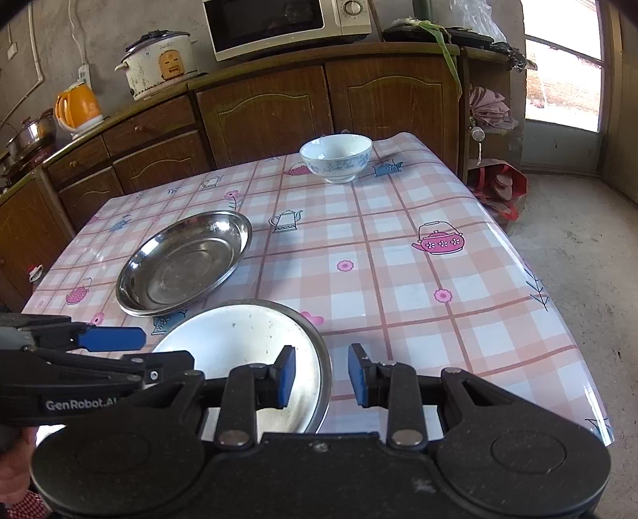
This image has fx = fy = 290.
[request] For this image, determine the depth of the table at pixel column 398, row 279. [centimetres] Digits only.
[reply] 31.9
[request] What's the as-the-crow-flies distance from the table at pixel column 398, row 279 to the spot at column 155, row 249? [centimetres] Digits only.
[reply] 36.9
[request] Estimate the distance that separates the spot at column 107, row 179 and the rice cooker at pixel column 159, row 63. [centimetres] Digits only.
[reply] 46.1
[request] Is the distance from the camera to the spot at column 105, row 105 smaller than the distance from the camera to the spot at column 146, row 74?
[reply] no
[request] From the camera's point of view, which is nearer: the spot at column 255, row 29 or the rice cooker at pixel column 159, row 63?
[reply] spot at column 255, row 29
[request] Is the spot at column 155, row 249 in front of the spot at column 107, row 179, as seen from the camera?
[reply] yes
[request] farther from camera: the spot at column 361, row 91 or the spot at column 427, row 360?
[reply] spot at column 361, row 91
